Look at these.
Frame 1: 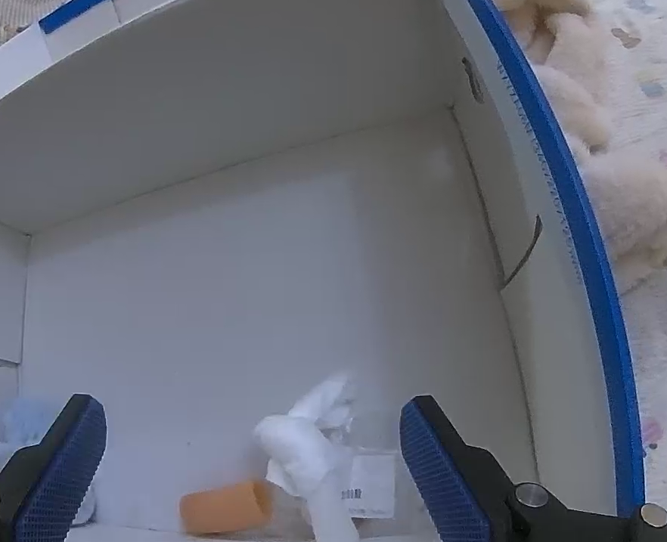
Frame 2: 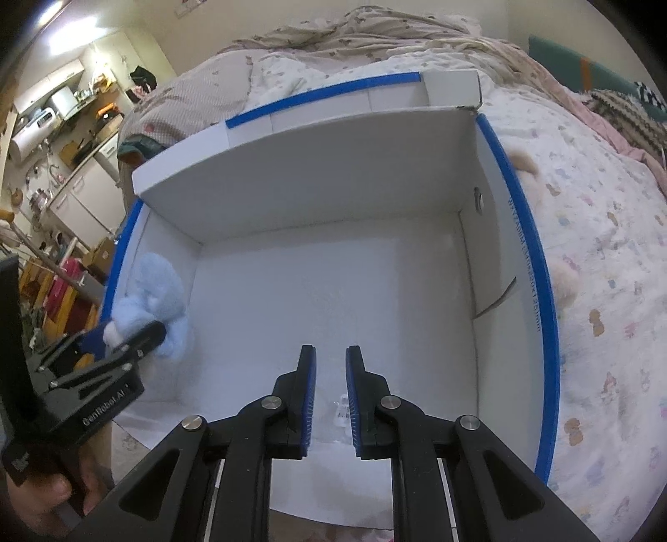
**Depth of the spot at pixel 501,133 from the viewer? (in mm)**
around 353 mm

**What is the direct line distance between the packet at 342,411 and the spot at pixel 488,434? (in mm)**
around 146 mm

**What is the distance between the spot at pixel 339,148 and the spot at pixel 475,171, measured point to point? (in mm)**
around 104 mm

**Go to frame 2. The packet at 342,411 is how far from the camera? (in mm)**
around 187 mm

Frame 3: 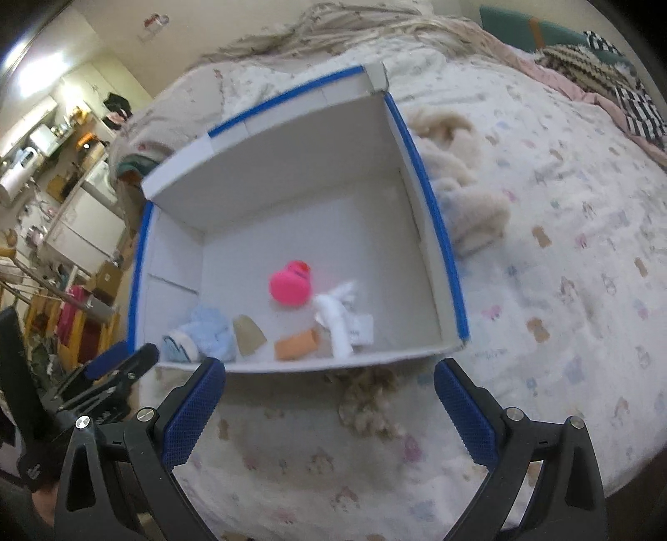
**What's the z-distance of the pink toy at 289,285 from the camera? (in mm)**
around 262 mm

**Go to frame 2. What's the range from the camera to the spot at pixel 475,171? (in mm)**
around 153 mm

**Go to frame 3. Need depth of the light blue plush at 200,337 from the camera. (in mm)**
around 274 mm

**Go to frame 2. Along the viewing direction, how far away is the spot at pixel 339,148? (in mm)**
around 172 mm

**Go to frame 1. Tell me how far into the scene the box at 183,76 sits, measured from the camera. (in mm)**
around 202 mm

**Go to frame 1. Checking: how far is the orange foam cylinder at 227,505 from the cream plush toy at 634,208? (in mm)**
around 236 mm

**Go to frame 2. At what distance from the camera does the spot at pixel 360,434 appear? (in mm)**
around 67 mm

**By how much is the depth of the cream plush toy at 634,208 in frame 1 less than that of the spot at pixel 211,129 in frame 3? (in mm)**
242 mm

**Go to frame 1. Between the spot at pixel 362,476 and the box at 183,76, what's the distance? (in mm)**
around 205 mm

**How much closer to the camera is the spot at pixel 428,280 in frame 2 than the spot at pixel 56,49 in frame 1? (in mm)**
154 mm

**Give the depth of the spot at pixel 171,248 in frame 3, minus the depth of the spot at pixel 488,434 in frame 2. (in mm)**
262 mm

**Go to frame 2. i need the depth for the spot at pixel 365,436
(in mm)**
around 66 mm

